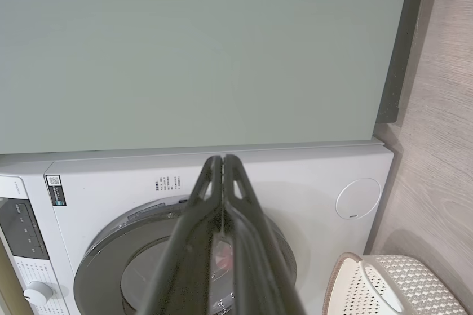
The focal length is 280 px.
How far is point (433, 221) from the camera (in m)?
0.549
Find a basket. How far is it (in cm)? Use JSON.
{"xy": [385, 289], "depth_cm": 50.6}
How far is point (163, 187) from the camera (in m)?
0.549
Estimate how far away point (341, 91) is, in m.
0.542
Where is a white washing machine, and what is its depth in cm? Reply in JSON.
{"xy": [87, 205], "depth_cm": 54.1}
